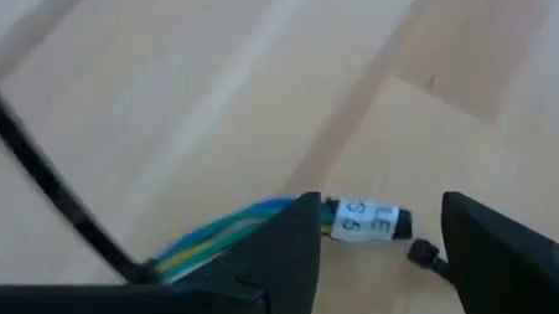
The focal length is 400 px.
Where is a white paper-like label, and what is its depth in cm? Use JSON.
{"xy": [365, 221], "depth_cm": 11.7}
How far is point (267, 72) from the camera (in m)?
0.146
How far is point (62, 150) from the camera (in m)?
0.131
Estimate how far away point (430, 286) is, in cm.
12.4
